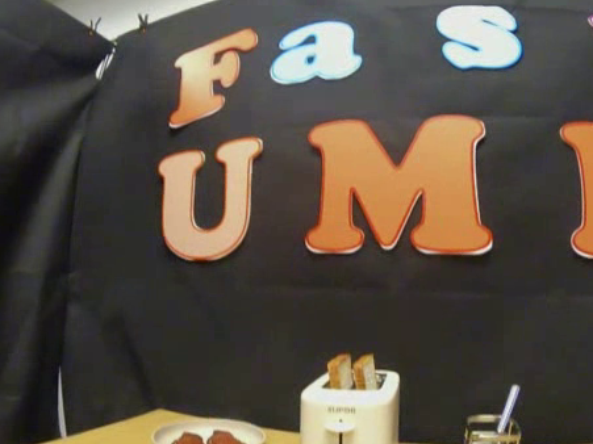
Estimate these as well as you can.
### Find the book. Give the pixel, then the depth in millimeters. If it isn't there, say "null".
null

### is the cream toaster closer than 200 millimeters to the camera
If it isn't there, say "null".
no

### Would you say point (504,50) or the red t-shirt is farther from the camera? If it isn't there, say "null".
null

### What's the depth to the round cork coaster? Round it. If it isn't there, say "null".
null

